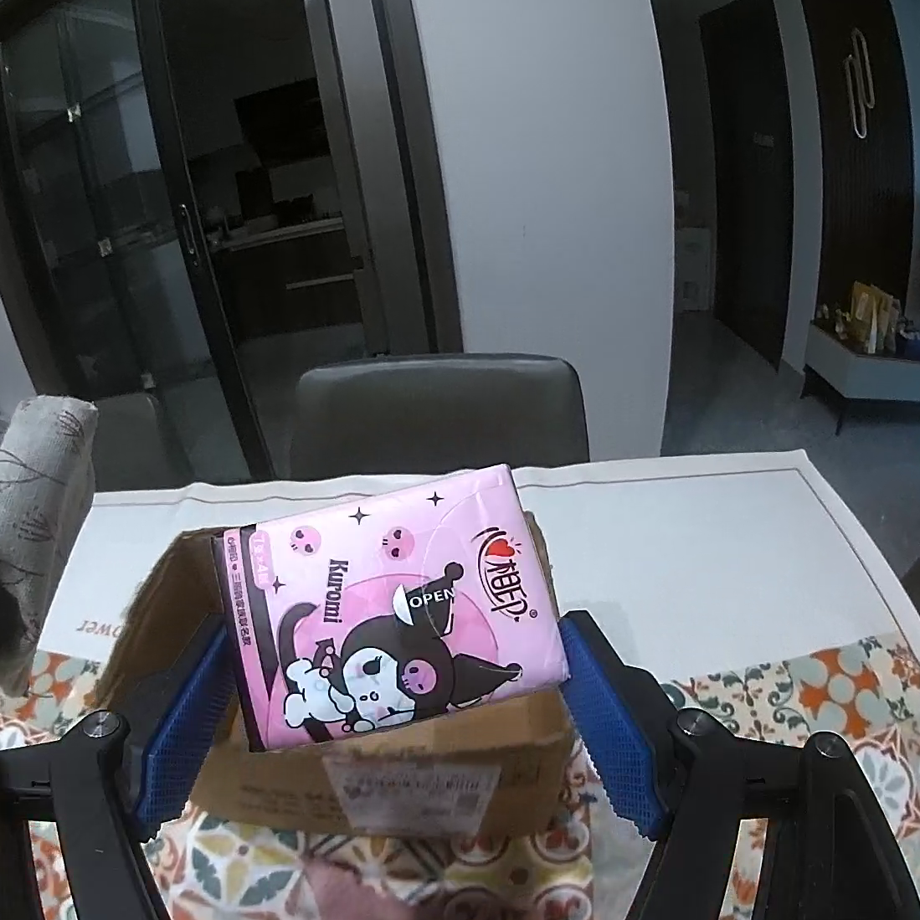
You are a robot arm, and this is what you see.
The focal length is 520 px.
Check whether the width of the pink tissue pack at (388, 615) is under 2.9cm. no
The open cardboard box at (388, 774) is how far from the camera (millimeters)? About 193mm.
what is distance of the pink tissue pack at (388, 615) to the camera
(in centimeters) Maybe 10.3cm.
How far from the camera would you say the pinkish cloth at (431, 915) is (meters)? About 0.222m.
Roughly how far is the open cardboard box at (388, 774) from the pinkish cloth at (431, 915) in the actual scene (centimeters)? Just about 13.6cm.
